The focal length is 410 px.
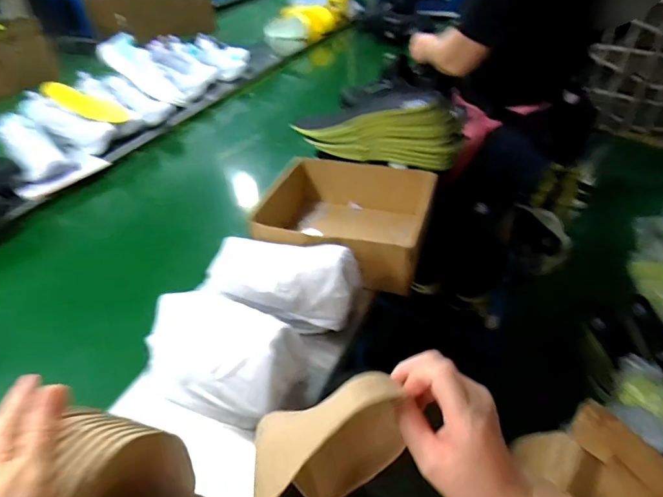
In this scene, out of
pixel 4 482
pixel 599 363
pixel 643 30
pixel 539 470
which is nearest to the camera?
pixel 4 482

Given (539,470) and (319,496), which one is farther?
(539,470)

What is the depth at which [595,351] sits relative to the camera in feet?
3.810

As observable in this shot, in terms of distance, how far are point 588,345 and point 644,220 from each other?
64.5 centimetres

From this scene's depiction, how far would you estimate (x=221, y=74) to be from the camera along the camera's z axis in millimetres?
1341

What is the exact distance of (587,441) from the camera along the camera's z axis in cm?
67.8

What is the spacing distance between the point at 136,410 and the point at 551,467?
645mm

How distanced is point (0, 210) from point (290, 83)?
1.090 m

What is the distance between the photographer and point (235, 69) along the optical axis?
134.3 centimetres

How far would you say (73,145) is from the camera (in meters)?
1.049

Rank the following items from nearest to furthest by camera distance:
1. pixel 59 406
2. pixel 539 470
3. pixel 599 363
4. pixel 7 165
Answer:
pixel 59 406
pixel 539 470
pixel 7 165
pixel 599 363

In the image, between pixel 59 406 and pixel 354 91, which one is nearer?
pixel 59 406

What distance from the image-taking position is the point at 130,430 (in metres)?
0.327

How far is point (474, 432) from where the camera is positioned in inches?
10.40

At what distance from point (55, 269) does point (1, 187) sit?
0.896 feet

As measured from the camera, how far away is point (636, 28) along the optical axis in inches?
61.78

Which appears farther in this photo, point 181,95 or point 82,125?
point 181,95

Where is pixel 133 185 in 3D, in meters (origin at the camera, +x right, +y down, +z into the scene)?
(-0.496, -0.158, 1.035)

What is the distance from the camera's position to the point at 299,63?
5.930 ft

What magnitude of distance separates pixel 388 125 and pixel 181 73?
905 millimetres

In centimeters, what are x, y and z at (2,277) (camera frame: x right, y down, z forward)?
(-61.8, 5.5, 77.8)

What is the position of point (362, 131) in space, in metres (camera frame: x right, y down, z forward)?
(0.056, -0.210, 0.735)

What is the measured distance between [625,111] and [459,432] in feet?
6.926
